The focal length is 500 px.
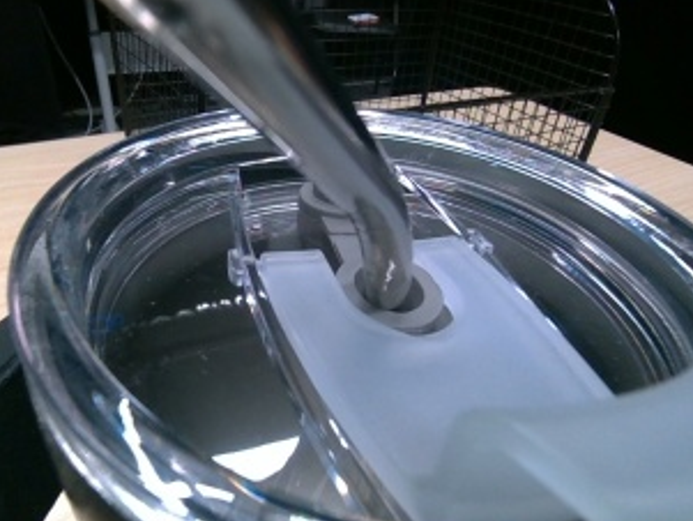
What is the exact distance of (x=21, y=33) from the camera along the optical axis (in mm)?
1506

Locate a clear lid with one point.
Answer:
(473,335)

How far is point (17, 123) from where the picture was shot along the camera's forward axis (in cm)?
167.7

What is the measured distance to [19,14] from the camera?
1.475 metres

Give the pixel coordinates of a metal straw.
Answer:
(291, 116)

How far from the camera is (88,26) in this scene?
5.598 feet

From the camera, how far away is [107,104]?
1871mm

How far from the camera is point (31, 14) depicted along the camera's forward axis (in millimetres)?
1474

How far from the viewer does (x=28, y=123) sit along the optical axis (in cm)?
167.8

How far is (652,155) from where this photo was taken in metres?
0.572
